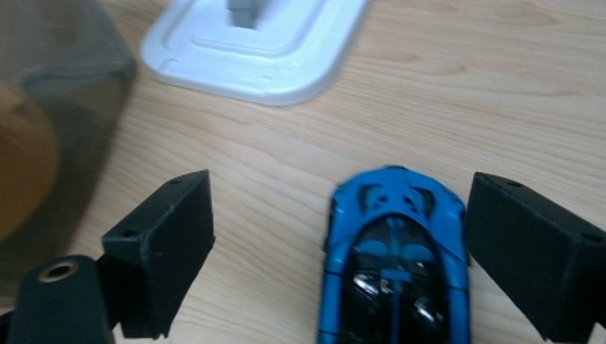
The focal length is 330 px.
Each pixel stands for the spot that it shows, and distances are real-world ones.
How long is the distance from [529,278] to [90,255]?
223 mm

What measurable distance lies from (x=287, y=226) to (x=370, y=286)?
0.210ft

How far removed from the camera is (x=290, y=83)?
8.89 inches

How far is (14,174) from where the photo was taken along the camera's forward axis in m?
0.173

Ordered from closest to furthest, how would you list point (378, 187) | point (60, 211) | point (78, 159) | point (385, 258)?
1. point (385, 258)
2. point (378, 187)
3. point (60, 211)
4. point (78, 159)

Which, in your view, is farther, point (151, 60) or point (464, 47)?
point (151, 60)

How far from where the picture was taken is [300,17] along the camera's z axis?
259mm

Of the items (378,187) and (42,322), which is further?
(378,187)

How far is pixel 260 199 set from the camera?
0.198 metres

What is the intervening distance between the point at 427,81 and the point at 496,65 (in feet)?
0.154

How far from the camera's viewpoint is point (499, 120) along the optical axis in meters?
0.197

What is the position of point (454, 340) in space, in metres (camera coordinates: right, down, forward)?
(0.061, 0.067, 0.128)

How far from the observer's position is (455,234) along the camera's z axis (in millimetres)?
147

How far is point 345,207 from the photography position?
0.161 metres

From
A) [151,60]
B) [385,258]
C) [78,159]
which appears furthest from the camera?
[151,60]

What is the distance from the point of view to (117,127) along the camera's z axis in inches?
9.70

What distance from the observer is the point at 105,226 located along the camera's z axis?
207 millimetres

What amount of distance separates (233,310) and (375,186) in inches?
3.89

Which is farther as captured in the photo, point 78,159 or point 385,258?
point 78,159

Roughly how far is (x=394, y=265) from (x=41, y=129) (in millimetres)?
212

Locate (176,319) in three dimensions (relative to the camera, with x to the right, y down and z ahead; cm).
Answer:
(-6.7, 7.9, 17.2)

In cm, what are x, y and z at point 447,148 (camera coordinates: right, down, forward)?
(8.7, -1.4, 19.4)

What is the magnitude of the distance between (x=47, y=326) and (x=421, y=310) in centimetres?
12.5
